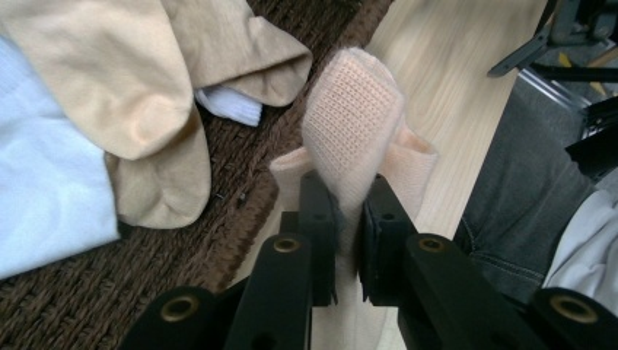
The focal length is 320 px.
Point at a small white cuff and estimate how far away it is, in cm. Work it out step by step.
Pixel: (228, 107)
Edge pixels: (224, 117), (233, 90)
Size in the image = √((233 - 224)² + (117 - 90)²) = 28 px
Actual size ≈ 1.9 cm
Distance = focal length × actual size / size in the image = 320 × 1.9 / 28 = 21.7 cm
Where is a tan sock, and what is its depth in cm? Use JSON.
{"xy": [137, 80], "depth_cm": 19.2}
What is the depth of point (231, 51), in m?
0.20
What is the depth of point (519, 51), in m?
0.22
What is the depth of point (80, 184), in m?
0.18
